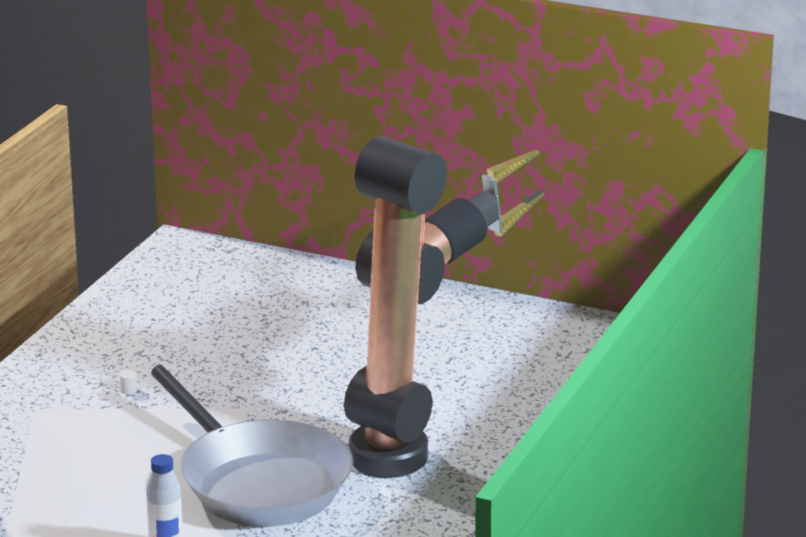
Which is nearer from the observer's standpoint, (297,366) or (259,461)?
(259,461)

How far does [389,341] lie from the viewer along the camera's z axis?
379.3 cm

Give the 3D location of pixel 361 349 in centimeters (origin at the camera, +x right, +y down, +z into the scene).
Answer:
(-6.4, 12.4, 420.0)

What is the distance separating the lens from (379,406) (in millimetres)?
3822

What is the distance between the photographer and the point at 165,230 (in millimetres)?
4576

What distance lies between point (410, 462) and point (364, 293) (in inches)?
22.41

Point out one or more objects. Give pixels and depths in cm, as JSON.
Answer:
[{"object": "pan", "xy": [259, 465], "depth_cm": 388.3}, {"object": "bottle", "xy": [164, 499], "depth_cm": 363.4}]

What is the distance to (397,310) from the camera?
3.775 m

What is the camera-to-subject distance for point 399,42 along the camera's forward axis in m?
4.262

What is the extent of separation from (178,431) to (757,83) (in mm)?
992

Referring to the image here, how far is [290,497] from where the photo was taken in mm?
3804

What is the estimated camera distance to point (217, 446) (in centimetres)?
388.6

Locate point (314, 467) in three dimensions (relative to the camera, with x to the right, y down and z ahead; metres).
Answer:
(-0.125, 0.282, 3.876)

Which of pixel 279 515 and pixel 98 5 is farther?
pixel 98 5

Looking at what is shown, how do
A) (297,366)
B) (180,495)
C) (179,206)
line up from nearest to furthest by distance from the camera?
1. (180,495)
2. (297,366)
3. (179,206)

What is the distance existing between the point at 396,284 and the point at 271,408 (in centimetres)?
38.1

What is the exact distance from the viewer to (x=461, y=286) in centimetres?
438.8

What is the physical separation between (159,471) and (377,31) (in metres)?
0.951
